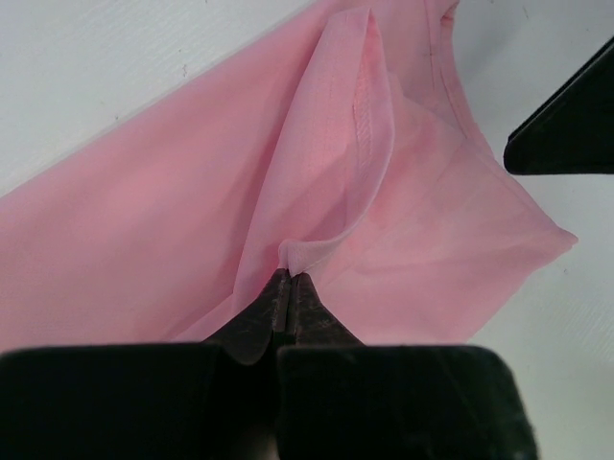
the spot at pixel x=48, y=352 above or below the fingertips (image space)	below
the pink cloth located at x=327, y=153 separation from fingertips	7 centimetres
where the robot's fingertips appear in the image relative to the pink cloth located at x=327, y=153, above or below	below
